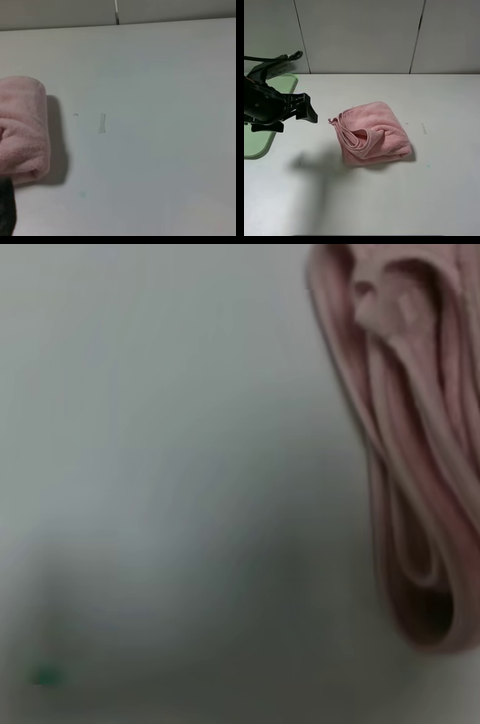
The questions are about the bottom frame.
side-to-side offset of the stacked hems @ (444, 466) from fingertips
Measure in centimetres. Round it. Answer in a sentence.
The arm's lateral step to align the jaws with the stacked hems @ (444, 466) is 6 cm right.

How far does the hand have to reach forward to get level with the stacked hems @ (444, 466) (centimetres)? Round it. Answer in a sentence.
The remaining forward travel before the fingers are even with the stacked hems @ (444, 466) is 8 cm.

